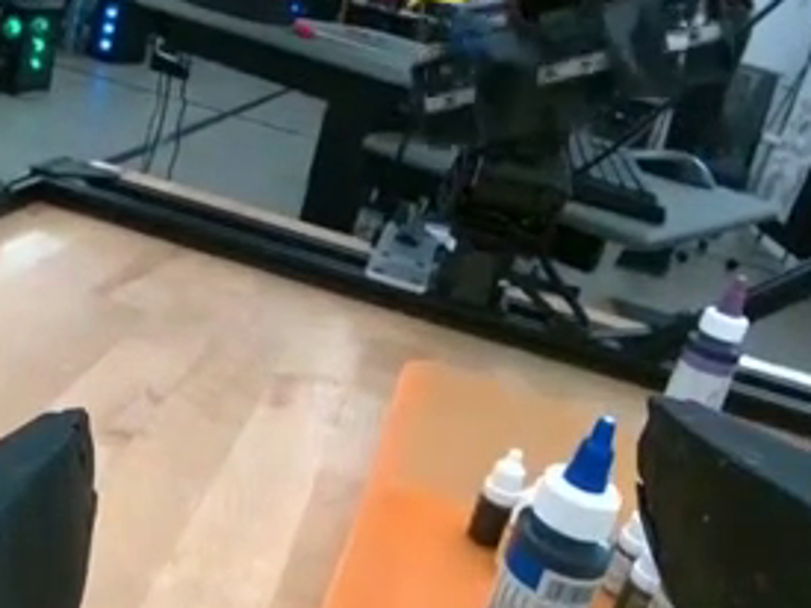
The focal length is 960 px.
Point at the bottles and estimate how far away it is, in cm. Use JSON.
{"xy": [573, 579], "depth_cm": 32.5}
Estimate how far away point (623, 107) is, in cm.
57.0
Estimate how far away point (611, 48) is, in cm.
54.9
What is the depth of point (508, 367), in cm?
69.4
